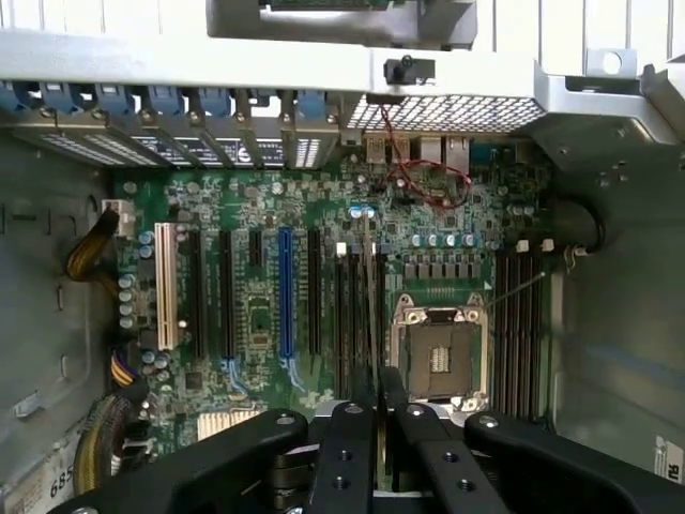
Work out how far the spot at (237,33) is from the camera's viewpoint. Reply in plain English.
312 mm.
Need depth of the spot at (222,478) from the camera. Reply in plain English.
It's 86 mm away.
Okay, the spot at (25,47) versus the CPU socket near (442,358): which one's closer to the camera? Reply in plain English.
The spot at (25,47), I think.
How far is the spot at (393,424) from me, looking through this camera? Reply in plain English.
Depth: 111 mm.
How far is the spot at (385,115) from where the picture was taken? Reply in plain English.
The depth is 240 mm.
